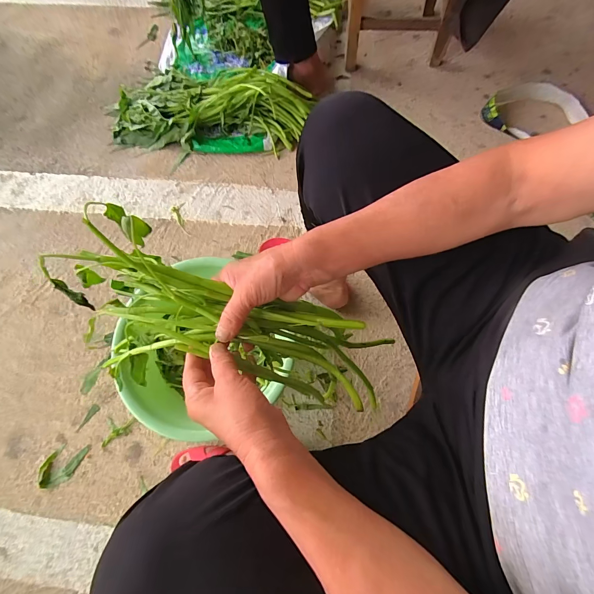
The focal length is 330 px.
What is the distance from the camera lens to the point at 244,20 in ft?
3.403

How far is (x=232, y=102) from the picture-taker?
2.764ft

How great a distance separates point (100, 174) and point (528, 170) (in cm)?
95.8

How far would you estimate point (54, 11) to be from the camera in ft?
3.246

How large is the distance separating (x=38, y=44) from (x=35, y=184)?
48.6 cm

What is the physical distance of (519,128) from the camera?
0.907 m

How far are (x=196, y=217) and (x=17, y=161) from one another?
503 mm

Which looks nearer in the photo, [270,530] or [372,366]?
[270,530]

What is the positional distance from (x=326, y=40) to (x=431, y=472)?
120.1cm

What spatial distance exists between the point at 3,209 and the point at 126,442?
0.666 m

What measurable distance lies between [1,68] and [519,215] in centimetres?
136.7

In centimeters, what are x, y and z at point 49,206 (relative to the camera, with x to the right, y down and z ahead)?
(-63.1, -23.2, 83.7)

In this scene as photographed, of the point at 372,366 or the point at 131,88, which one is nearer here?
the point at 372,366

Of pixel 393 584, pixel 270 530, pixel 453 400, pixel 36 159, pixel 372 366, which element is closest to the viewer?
pixel 393 584

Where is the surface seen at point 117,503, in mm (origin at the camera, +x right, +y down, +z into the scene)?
(-352, 405, 645)

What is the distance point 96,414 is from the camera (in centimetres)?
69.5

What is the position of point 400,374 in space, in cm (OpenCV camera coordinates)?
(22.9, 17.1, 72.7)

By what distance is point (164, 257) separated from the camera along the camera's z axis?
2.620 ft

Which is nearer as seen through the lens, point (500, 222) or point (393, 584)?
point (393, 584)

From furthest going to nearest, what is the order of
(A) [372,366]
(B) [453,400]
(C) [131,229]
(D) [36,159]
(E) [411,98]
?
1. (E) [411,98]
2. (D) [36,159]
3. (A) [372,366]
4. (B) [453,400]
5. (C) [131,229]

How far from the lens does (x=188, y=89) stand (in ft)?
2.888

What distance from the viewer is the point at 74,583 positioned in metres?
0.606

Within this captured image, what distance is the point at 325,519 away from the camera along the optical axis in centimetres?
23.8
